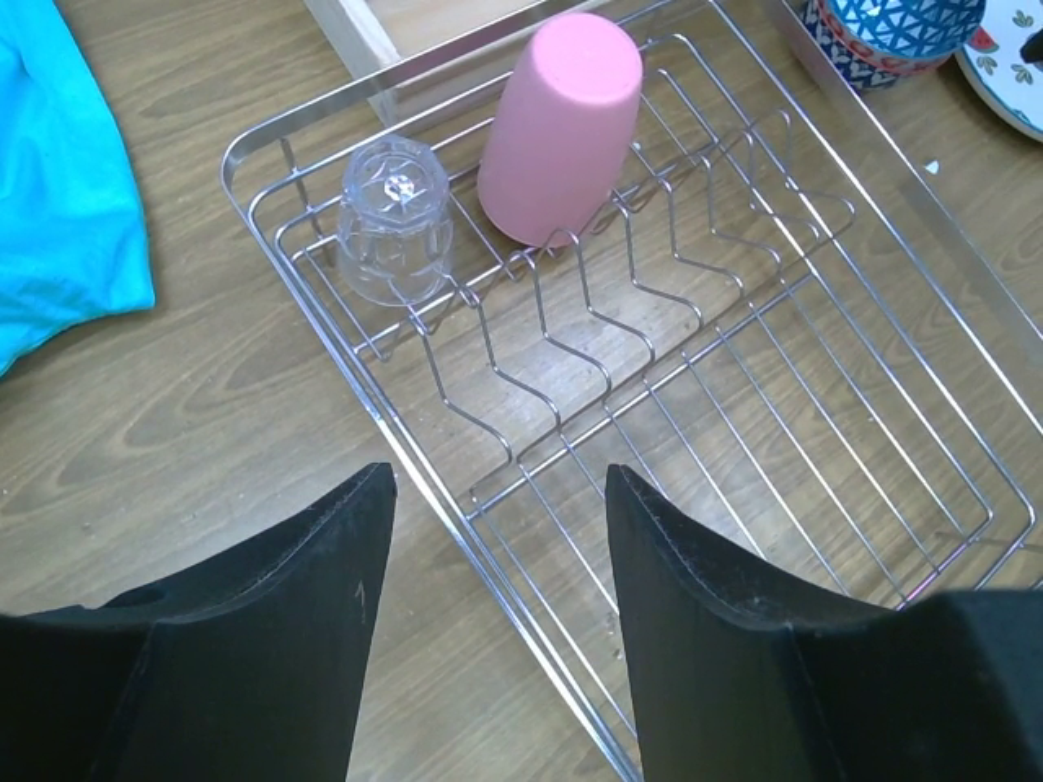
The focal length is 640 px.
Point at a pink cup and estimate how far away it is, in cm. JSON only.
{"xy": [566, 114], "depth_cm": 28.2}
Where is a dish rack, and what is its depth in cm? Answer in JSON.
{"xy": [773, 329], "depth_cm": 42.9}
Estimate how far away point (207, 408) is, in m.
0.347
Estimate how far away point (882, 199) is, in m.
0.472
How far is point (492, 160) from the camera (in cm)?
34.1
